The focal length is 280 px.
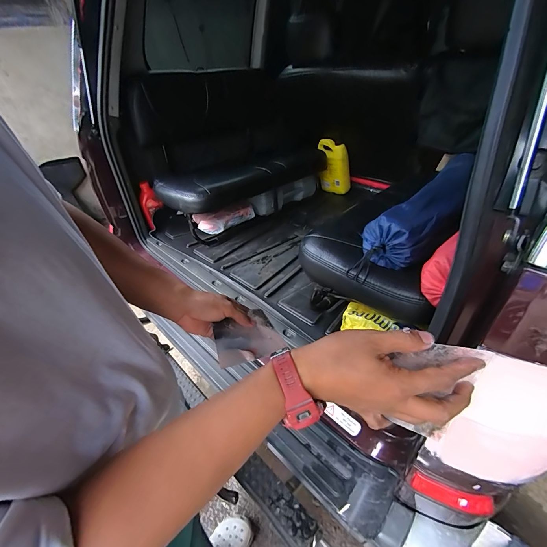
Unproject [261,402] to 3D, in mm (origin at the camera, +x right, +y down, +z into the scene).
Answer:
(-11, 123, 267)

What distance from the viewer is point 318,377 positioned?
11.02 inches

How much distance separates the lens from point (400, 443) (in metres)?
0.593

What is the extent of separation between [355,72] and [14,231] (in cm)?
125.9

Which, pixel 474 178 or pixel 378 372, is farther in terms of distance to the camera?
pixel 474 178

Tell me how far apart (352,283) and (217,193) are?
66.1 centimetres

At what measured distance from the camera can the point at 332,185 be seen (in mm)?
1554

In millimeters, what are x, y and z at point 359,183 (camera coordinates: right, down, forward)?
(479, -497, 1549)

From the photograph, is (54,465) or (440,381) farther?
(440,381)

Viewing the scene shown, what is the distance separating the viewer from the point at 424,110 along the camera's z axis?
0.950m

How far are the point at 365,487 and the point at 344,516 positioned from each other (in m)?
0.070

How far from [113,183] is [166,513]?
1.213 m

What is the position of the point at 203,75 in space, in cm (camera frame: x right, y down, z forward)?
(-30.6, -86.3, 121.6)

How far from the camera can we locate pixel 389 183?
1399 millimetres

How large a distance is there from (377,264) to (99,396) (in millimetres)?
525

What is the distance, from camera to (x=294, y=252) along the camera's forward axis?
1088 millimetres

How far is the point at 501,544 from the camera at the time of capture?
0.722 m

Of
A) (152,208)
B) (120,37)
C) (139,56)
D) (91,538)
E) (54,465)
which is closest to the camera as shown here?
(91,538)

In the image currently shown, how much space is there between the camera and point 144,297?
444 mm

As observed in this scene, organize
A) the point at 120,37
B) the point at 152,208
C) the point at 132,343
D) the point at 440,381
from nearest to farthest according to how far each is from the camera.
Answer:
the point at 440,381 < the point at 132,343 < the point at 120,37 < the point at 152,208

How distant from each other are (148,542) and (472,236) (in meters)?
0.396

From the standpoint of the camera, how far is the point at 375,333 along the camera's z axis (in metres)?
0.288

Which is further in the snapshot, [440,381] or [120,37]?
[120,37]
